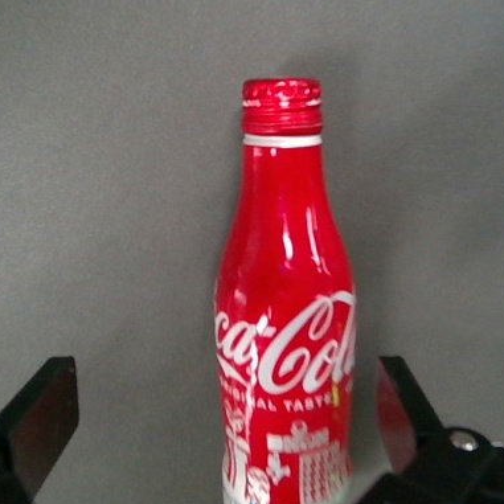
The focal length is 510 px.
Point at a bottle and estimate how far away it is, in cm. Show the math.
Pixel: (283, 289)
Edge pixels: (216, 293), (353, 293)
Size in pixels = 353 - 216 = 137 px
Actual size ≈ 4.4 cm
Depth = focal length * actual size / size in pixels = 510 * 4.4 / 137 = 16.4 cm
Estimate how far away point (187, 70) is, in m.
0.19
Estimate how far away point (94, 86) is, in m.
0.20
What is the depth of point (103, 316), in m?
0.21
